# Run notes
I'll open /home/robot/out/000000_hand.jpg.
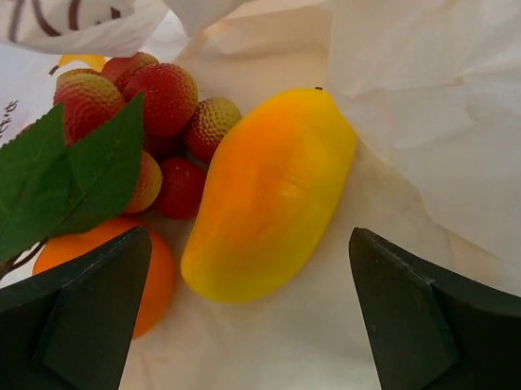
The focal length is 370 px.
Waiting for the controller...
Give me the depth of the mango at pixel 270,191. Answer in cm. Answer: Somewhere near 16.4 cm.
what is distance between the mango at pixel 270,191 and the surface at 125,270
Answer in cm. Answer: Close to 7.0 cm.
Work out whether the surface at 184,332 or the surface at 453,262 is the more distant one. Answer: The surface at 184,332, I'd say.
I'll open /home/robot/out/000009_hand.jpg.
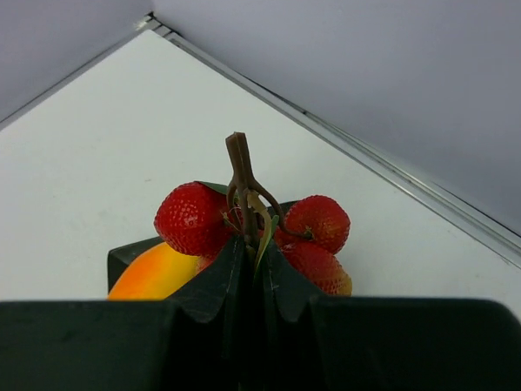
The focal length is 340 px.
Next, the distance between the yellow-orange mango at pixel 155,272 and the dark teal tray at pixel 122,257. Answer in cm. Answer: About 7.7 cm.
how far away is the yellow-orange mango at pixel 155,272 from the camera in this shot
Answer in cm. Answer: Depth: 26.7 cm.
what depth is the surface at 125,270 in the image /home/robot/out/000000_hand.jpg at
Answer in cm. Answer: 12.2 cm or so.
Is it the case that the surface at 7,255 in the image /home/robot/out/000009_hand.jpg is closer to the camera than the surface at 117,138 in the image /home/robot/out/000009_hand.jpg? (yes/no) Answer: yes
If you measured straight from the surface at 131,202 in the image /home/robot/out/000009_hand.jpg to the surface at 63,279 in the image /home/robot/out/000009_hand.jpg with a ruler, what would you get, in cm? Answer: Straight line: 10.7 cm.
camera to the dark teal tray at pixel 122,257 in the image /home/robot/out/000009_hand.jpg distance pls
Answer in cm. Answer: 32.6 cm.
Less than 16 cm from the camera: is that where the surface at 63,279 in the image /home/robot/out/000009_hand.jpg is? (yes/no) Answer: no
